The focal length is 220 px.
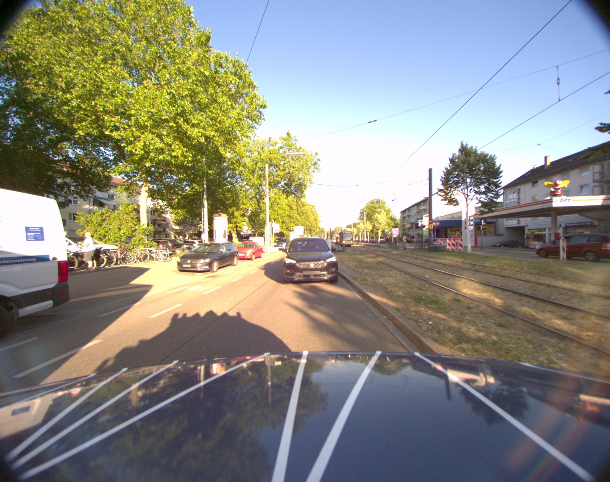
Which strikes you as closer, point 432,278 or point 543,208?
point 432,278

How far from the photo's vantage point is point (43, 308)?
4.04 metres

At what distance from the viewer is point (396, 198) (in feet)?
73.7

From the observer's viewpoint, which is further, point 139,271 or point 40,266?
point 139,271

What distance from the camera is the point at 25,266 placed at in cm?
380

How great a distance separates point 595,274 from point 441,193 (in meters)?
10.3

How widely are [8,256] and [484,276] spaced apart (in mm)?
12889

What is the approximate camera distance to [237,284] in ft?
28.0

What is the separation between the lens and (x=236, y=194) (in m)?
33.0

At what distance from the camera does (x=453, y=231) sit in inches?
2436

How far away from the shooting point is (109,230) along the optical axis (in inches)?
546

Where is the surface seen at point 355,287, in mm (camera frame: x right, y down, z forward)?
(1589, 1442, 6741)

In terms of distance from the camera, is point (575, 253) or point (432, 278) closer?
point (432, 278)

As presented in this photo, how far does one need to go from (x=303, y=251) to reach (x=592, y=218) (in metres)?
43.4

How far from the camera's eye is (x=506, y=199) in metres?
43.7

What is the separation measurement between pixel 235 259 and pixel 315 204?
66508 mm

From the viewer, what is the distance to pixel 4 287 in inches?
140

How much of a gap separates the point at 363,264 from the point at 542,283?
681cm

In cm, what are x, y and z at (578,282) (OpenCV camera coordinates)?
(894, 137, 700)

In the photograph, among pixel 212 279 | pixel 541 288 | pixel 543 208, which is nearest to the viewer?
pixel 541 288

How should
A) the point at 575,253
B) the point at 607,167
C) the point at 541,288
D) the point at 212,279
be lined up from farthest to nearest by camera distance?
the point at 607,167
the point at 575,253
the point at 212,279
the point at 541,288

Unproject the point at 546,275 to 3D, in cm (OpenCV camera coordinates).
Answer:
(933, 133, 827)

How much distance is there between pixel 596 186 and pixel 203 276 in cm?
4834
